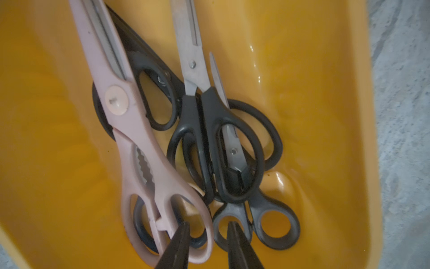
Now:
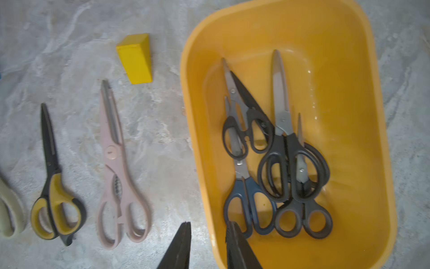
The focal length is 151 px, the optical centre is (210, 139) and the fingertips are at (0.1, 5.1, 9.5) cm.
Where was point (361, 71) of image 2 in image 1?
out of view
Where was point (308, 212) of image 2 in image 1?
[257, 214]
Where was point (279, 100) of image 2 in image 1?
[183, 27]
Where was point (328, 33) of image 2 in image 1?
out of view
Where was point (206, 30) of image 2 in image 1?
out of view
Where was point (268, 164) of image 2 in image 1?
[184, 147]
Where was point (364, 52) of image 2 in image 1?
out of view
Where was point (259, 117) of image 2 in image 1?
[146, 65]
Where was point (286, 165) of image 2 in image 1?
[204, 147]
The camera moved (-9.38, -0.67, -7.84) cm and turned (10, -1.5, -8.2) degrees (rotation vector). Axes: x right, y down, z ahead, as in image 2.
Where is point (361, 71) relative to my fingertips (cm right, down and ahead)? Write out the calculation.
Same point in image 1: out of view, so can't triangulate
Depth ≈ 13.8 cm
Right of the camera ≈ 13.9 cm
Down from the camera ≈ -5.8 cm
Offset = (right, down, depth) - fingertips = (13.9, -5.8, 13.8) - (0.1, 5.1, 9.5) = (13.8, -10.9, 4.3) cm
Would closing now pinch that exact spot? no
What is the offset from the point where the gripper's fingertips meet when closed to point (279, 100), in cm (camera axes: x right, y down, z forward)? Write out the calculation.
Same point in image 1: (183, 27)
Lens distortion: small
Corrected for the turn = (183, 27) rotated by (-10, 1.5, 8.2) degrees = (202, 62)
Parallax in x = 202 - 279 = -77 px
Pixels from centre = 202 - 210 = -8 px
Depth = (focal length * move right - pixels from centre * move ahead) / parallax = (151 * (-9.38) - (-8) * (-7.84)) / (-77) = (-1416.38 - 62.72) / (-77) = -1479.1 / (-77) = 19.2 cm
Right of the camera ≈ 8.9 cm
Down from the camera ≈ -4.6 cm
Offset = (right, down, depth) - fingertips = (8.9, -4.6, 19.2) - (0.1, 5.1, 9.5) = (8.8, -9.7, 9.7) cm
Would closing now pinch that exact spot? no
